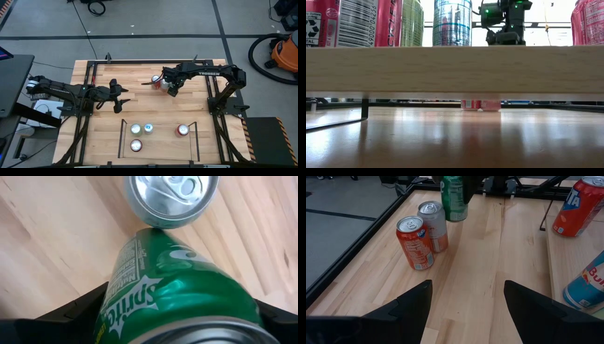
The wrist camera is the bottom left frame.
sensor-to-green Sprite can at x=177, y=292 distance: 2.1 inches
